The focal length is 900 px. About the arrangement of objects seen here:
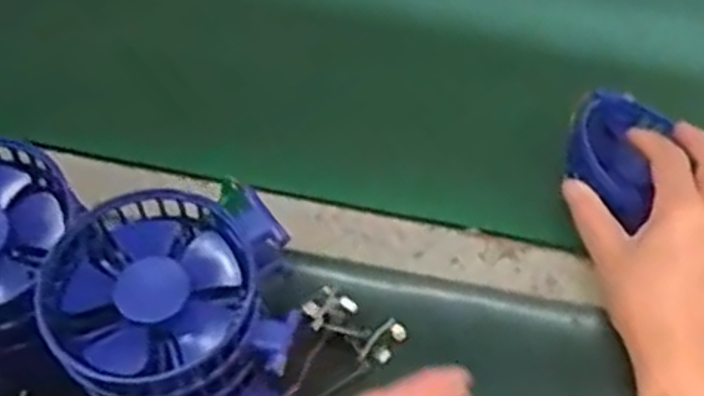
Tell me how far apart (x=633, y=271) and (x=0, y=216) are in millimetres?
316

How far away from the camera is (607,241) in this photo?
1.631 ft

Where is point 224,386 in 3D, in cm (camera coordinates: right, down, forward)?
(-5.7, 8.5, 42.3)

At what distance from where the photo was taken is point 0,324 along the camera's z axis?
42.2 centimetres

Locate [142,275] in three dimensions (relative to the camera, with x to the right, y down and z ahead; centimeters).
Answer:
(-9.3, 3.4, 41.9)

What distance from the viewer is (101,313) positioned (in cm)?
41.7

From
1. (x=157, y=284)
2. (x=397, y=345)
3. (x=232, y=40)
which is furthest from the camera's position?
(x=232, y=40)

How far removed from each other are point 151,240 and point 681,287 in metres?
0.268

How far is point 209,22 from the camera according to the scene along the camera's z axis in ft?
2.395

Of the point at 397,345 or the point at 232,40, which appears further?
the point at 232,40

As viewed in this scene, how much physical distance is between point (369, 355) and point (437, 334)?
1.55 inches

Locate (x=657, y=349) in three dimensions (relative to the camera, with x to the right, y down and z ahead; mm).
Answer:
(156, 78, 450)

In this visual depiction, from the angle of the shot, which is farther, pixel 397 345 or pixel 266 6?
pixel 266 6

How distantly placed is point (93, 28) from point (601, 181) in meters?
0.434

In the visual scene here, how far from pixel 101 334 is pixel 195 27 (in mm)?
367

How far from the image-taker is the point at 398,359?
50.6cm

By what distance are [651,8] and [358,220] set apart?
31.3 centimetres

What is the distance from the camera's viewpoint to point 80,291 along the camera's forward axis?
416 millimetres

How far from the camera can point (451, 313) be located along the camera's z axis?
50.7 cm

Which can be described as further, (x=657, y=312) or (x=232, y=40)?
(x=232, y=40)

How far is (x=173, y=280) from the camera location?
421 millimetres

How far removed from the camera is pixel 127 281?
418 mm

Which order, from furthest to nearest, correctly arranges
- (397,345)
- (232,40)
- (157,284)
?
1. (232,40)
2. (397,345)
3. (157,284)
